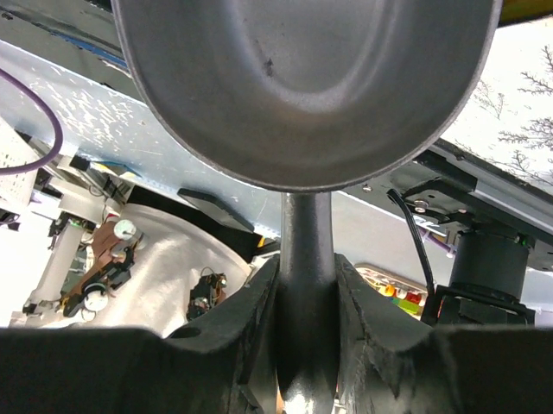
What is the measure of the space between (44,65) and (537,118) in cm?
41.7

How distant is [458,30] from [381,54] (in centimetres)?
2.6

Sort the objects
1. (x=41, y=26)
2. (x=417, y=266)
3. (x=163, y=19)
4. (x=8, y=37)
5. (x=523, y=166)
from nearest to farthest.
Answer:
1. (x=163, y=19)
2. (x=523, y=166)
3. (x=41, y=26)
4. (x=8, y=37)
5. (x=417, y=266)

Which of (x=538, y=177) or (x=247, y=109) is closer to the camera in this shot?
(x=247, y=109)

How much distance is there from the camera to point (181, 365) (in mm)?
46

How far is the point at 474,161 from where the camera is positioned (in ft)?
0.922

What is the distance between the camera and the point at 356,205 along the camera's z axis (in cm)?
43.2

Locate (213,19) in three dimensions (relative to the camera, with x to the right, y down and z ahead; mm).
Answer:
(-18, -56, 113)

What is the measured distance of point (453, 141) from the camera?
249mm

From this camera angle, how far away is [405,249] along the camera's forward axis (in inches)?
21.21

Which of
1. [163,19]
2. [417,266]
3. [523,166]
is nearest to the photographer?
[163,19]

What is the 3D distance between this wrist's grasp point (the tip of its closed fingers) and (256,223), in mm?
590

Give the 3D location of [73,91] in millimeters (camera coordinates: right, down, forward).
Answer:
(-215, -123, 418)

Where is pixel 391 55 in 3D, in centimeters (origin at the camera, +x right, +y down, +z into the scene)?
(3.5, -4.6, 11.1)

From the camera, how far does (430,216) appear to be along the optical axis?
14.23 inches

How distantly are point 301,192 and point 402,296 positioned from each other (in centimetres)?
78.9

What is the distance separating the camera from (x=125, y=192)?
100.9 centimetres

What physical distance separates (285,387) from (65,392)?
87 mm

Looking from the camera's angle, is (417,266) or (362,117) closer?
(362,117)

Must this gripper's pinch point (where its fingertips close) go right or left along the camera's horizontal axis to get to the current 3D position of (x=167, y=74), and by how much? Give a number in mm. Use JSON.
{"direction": "left", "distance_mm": 41}

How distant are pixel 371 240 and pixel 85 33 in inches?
16.84

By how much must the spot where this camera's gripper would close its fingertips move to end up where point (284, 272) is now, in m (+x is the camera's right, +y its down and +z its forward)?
(-0.010, -0.001, -0.037)

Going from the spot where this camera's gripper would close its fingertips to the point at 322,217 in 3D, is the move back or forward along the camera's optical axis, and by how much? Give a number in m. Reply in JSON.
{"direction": "back", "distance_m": 0.038}

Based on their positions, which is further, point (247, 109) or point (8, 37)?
point (8, 37)

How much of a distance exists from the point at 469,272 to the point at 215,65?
0.295m

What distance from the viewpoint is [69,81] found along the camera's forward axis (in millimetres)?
394

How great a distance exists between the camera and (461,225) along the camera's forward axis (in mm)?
348
